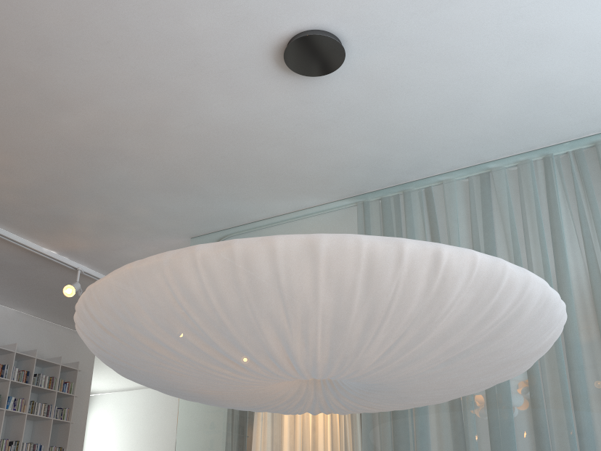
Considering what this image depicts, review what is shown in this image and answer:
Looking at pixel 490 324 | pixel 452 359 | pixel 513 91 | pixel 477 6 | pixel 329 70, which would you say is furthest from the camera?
pixel 513 91

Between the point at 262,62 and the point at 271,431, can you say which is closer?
the point at 262,62

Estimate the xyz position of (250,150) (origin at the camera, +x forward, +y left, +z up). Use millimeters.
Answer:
(3180, 246, 367)

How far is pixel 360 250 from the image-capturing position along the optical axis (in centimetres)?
136

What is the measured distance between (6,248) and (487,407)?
3200 mm

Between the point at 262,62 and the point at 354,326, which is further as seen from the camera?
the point at 262,62

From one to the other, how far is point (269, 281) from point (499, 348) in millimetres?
668

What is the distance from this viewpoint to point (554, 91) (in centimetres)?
279

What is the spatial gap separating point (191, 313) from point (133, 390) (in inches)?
283

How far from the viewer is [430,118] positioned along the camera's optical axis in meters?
2.95

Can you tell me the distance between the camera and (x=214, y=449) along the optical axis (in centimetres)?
338

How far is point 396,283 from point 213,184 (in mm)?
2219

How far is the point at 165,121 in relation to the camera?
2.96m

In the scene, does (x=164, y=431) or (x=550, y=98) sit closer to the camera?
(x=550, y=98)

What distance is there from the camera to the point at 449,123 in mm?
2989

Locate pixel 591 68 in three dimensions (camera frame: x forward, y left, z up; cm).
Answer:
(266, -117, 63)

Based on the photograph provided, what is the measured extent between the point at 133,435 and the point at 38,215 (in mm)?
4893

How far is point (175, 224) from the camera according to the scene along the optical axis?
391 cm

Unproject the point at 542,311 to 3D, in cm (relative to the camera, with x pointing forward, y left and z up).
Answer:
(161, -60, -21)

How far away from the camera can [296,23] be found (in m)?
2.42

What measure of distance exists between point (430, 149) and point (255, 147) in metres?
0.86

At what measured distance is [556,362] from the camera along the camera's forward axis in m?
2.75

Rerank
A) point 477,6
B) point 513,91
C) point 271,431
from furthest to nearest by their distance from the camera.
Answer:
1. point 271,431
2. point 513,91
3. point 477,6
